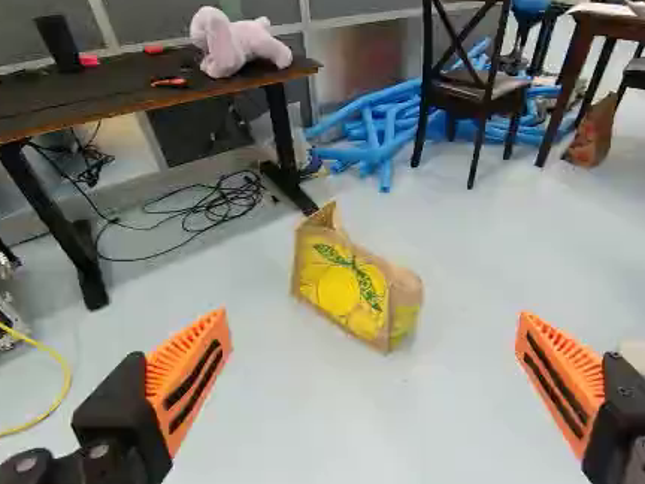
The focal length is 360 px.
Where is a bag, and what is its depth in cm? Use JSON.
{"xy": [365, 292], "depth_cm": 110.7}
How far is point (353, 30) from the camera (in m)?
1.914
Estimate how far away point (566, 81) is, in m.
1.680
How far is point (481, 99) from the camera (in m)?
1.572
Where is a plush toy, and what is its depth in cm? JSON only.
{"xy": [229, 44], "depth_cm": 112.3}
